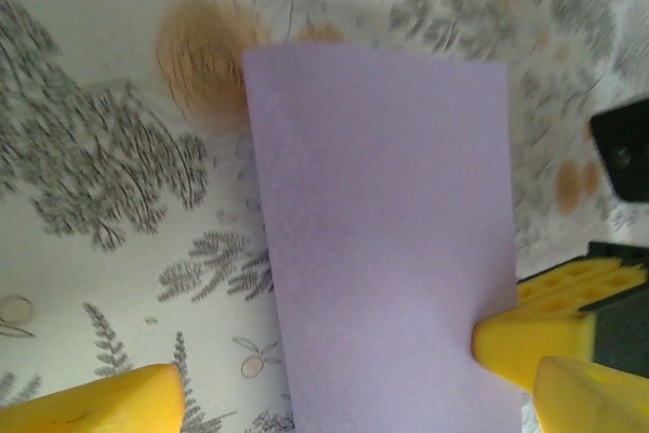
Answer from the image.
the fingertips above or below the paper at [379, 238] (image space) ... below
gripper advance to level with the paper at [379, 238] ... 4.8 cm
